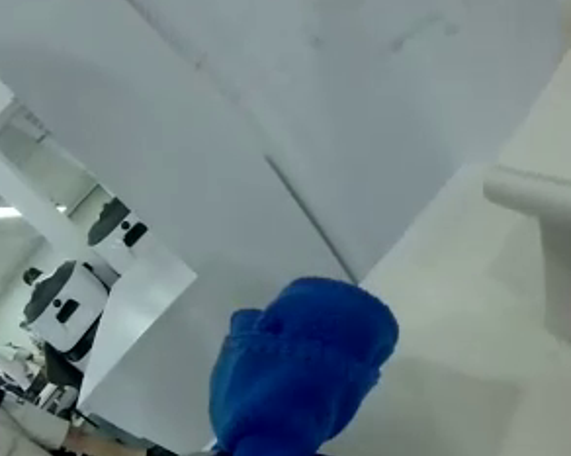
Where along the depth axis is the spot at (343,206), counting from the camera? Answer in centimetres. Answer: 50.7 centimetres
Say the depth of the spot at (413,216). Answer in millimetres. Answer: 374 millimetres
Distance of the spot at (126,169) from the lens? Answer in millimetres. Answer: 467 millimetres
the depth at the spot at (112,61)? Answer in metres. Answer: 0.446 metres
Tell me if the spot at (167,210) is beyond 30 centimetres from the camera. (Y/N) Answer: Y
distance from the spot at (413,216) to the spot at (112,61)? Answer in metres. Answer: 0.523 metres
